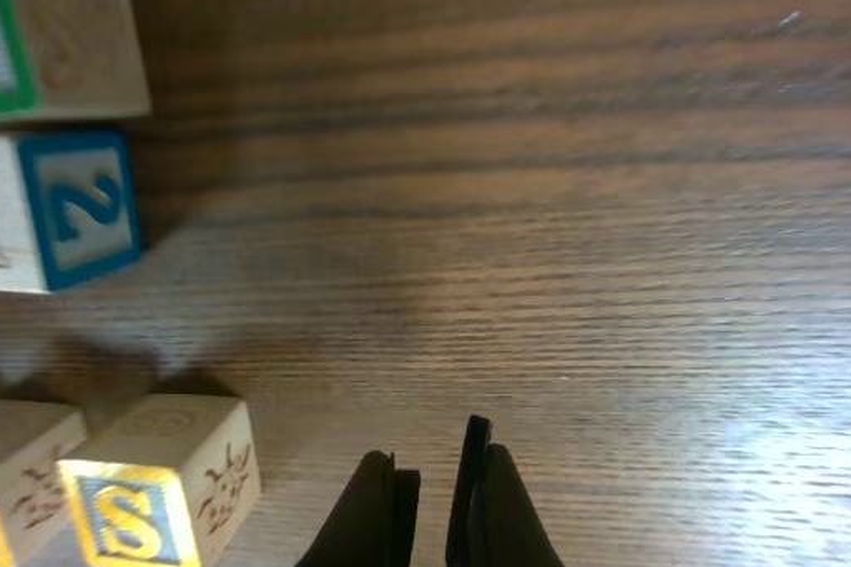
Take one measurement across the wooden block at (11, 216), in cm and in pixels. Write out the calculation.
True size ≈ 3.0 cm
Edges: (10, 135), (13, 289)
Apparent size = √((13 − 10)² + (289 − 135)²) = 154 px
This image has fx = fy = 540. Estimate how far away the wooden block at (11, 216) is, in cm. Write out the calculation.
Depth = focal length × true size ÷ apparent size = 540 × 3.0 ÷ 154 = 10.5 cm
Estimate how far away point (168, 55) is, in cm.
11.6
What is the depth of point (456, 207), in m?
0.11
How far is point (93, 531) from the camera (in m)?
0.12
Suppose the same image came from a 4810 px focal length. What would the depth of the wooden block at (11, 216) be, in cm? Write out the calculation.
Depth = focal length × true size ÷ apparent size = 4810 × 3.0 ÷ 154 = 93.7 cm
